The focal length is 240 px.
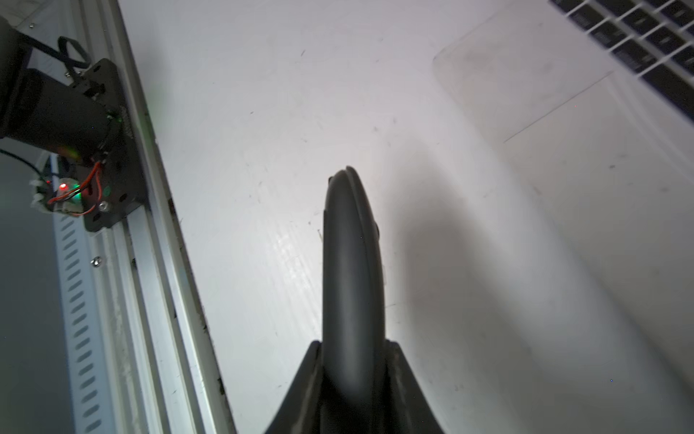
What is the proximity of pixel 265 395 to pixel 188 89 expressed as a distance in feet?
0.940

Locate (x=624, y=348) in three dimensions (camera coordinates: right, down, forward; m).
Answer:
(0.153, 0.069, 0.135)

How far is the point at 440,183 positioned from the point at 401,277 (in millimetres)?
69

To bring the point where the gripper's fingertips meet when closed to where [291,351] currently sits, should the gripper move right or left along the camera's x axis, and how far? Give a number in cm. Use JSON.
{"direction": "left", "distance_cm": 4.3}

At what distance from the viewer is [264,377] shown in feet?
0.587

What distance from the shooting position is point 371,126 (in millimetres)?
201

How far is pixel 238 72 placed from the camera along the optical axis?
0.250 meters

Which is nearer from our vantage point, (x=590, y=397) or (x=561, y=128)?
(x=590, y=397)

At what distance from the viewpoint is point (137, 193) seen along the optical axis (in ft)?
0.773

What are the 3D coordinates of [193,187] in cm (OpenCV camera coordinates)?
(-15.0, -2.5, 23.3)

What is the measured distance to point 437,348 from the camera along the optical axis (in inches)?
6.17

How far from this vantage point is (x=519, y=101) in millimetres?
174

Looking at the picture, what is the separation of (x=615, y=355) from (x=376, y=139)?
0.628 feet

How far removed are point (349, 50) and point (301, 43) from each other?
52mm

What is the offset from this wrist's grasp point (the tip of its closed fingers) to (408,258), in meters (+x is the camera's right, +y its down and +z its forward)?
(0.041, -0.023, 0.077)

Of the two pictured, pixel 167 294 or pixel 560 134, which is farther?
pixel 167 294

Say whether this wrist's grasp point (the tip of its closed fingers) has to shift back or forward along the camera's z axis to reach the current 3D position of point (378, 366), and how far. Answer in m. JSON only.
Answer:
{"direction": "back", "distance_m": 0.029}

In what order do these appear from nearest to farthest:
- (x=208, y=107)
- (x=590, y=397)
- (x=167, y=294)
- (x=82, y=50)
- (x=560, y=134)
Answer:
(x=590, y=397) → (x=560, y=134) → (x=167, y=294) → (x=208, y=107) → (x=82, y=50)

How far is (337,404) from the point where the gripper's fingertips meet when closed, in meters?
0.031

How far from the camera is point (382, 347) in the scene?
0.226 feet

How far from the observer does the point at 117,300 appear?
8.80 inches

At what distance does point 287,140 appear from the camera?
0.217 m

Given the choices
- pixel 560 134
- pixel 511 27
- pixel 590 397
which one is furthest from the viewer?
pixel 511 27

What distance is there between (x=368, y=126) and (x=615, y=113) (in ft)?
0.532

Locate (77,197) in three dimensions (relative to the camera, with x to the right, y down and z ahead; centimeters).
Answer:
(-28.0, -1.7, 24.9)

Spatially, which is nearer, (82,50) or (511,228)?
(511,228)

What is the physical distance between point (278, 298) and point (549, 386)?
0.589ft
